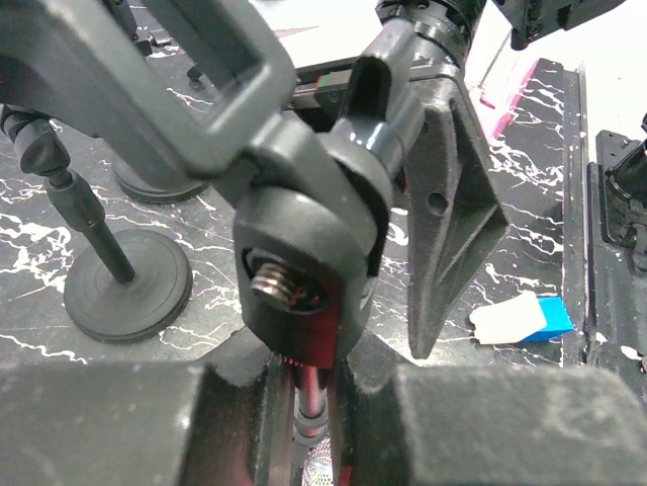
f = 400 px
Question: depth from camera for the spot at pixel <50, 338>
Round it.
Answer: 33 cm.

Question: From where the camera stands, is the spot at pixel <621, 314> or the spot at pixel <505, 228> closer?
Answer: The spot at pixel <505, 228>.

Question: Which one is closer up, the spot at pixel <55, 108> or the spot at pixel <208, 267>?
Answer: The spot at pixel <55, 108>.

